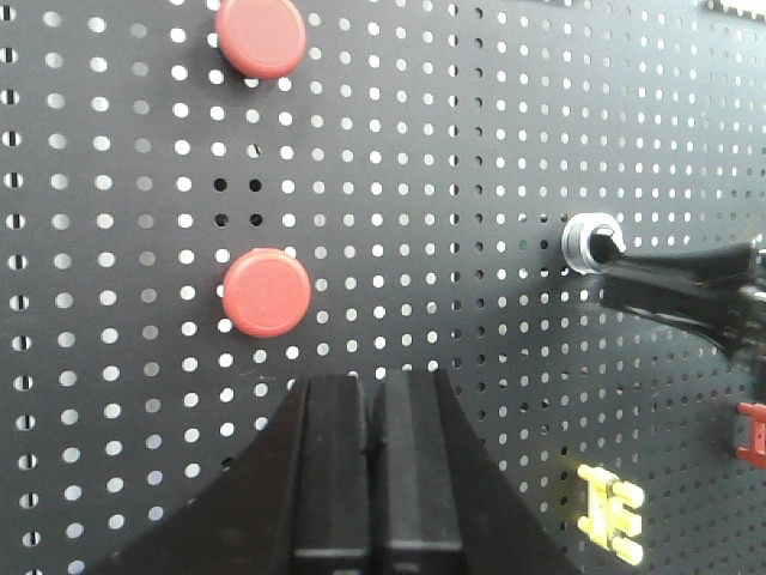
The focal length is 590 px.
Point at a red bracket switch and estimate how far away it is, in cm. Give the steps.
Pixel: (753, 435)
Opposite edges: (751, 404), (751, 464)
Span in the image = 464 - 404 = 60 px
Actual span ≈ 4.5 cm
Depth = focal length × actual span / span in the image = 590 × 4.5 / 60 = 44.2 cm
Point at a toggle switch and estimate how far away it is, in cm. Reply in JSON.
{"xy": [593, 240], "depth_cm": 34.7}
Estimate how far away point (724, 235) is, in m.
0.44
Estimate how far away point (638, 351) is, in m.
0.40
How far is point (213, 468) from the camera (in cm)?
27.6
